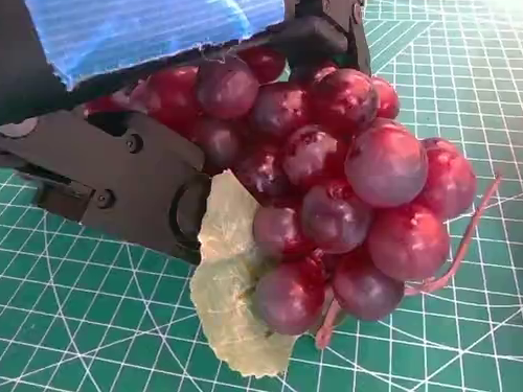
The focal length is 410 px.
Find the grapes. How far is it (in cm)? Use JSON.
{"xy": [331, 205], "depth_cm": 9.5}
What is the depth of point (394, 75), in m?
0.222
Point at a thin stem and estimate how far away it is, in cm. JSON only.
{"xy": [471, 230], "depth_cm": 14.5}
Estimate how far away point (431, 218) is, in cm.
9.2
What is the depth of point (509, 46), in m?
0.237
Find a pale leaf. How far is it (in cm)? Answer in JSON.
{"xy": [228, 292], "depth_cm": 9.7}
